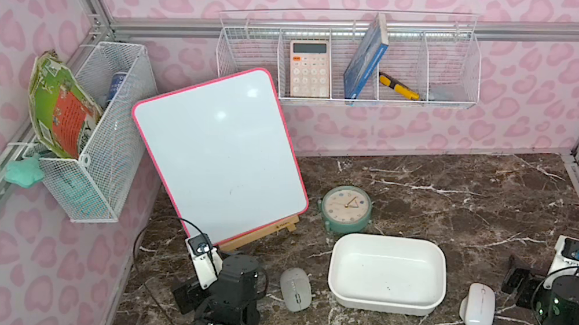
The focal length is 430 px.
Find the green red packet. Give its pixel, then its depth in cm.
(63, 114), 76.3 cm
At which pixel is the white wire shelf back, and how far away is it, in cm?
(338, 56), 101.0 cm
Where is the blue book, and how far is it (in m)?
(369, 56), 0.892 m
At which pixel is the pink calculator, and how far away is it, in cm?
(310, 61), 96.5 cm
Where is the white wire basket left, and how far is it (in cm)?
(95, 185), 74.3 cm
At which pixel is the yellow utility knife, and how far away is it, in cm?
(388, 81), 99.9 cm
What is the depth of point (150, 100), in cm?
83.4
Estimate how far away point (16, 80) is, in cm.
73.5
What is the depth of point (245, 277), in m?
0.67
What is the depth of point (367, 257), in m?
1.02
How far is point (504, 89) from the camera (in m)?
1.12
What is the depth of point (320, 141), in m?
1.25
